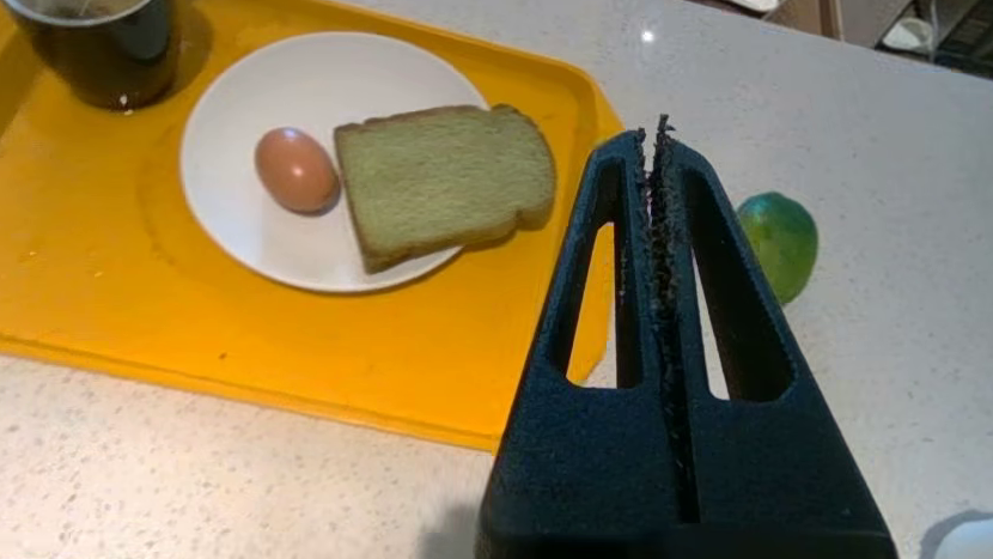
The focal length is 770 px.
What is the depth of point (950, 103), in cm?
70.0
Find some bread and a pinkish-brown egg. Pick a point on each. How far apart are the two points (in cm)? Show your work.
Bread: at (449, 177), depth ≈ 49.0 cm
Pinkish-brown egg: at (294, 165), depth ≈ 46.1 cm
Difference across the image ≈ 8.8 cm
Depth difference = 49.0 - 46.1 = 2.9 cm
Distance = √(difference across the image² + depth difference²) = √(8.8² + 2.9²) = 9.3 cm
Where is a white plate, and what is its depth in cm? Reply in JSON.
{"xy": [321, 81], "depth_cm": 53.2}
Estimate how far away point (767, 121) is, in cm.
63.2
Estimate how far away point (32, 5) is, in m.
0.452
